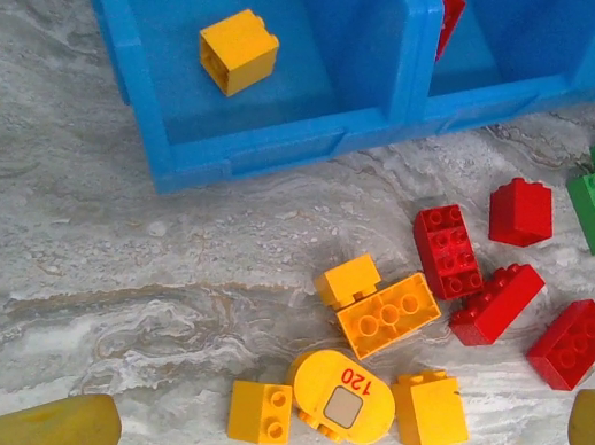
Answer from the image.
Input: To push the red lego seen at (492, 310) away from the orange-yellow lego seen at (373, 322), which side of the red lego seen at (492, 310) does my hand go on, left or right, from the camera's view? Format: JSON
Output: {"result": "left"}
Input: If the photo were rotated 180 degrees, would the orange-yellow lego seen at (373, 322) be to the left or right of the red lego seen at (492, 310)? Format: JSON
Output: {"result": "right"}
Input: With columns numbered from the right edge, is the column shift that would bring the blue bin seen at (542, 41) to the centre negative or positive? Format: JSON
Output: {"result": "positive"}
